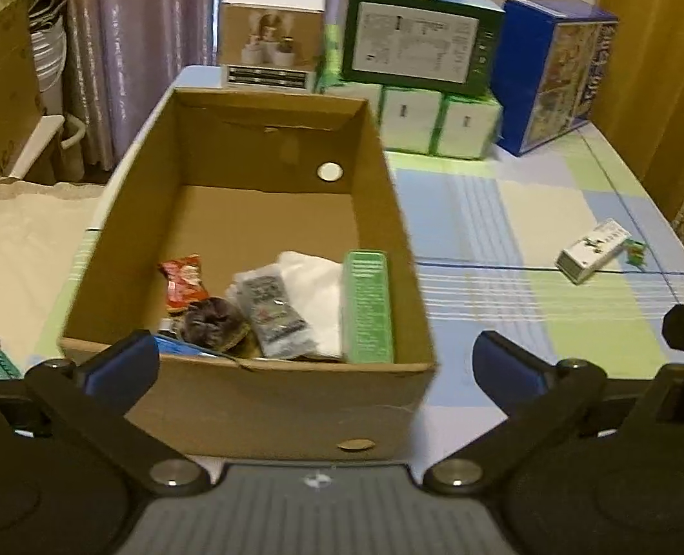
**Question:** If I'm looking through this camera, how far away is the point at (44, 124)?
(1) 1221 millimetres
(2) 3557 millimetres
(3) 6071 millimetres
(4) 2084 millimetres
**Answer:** 1

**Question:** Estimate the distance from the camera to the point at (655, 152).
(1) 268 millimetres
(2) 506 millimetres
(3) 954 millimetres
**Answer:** 3

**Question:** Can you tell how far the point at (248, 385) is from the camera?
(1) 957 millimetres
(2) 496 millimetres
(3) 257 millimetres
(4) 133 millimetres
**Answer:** 3

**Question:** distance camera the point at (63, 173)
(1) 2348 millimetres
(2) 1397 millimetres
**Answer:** 2

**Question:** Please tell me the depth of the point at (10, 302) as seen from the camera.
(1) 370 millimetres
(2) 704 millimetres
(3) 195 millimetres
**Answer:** 2

